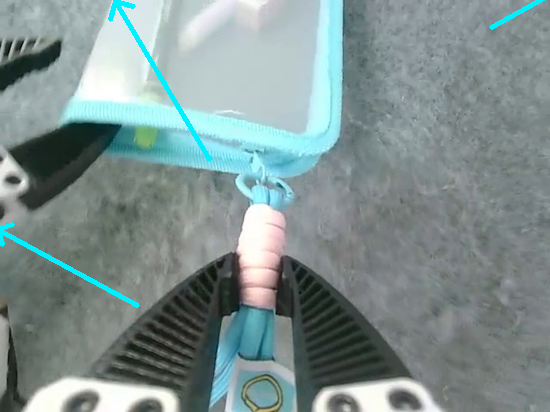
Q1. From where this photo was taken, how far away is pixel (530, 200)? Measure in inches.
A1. Around 11.4 inches

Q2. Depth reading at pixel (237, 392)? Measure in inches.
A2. Around 4.9 inches

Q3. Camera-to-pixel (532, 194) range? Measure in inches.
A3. Around 11.4 inches

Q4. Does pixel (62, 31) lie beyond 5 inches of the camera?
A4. Yes

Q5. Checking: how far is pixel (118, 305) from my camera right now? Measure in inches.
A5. Around 10.8 inches

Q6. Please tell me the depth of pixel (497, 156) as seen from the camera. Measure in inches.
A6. Around 11.4 inches

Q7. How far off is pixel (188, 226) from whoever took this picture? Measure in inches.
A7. Around 10.9 inches

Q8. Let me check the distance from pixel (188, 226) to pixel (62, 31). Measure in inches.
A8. Around 6.5 inches

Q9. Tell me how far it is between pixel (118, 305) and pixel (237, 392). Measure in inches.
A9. Around 7.1 inches

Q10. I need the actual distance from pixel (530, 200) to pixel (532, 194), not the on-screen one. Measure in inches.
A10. Around 0.2 inches

